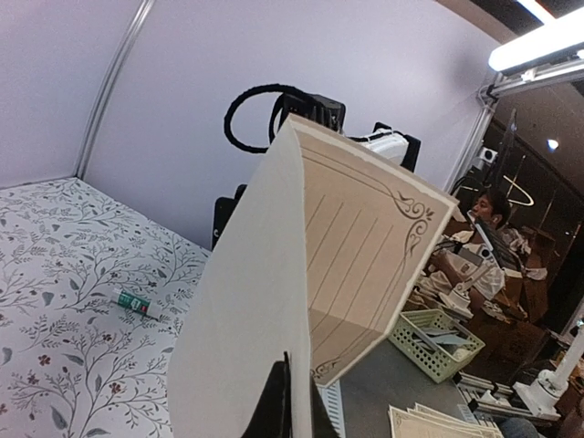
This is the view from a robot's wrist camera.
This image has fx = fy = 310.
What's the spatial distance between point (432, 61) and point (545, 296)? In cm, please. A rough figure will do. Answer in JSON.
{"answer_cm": 460}
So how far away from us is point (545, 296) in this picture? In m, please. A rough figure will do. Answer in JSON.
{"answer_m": 3.40}
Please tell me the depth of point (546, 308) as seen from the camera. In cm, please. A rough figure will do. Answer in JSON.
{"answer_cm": 338}
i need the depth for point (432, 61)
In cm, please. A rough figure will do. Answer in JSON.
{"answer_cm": 72}
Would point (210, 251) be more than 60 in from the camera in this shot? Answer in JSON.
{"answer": false}
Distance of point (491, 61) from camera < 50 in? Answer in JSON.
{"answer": true}
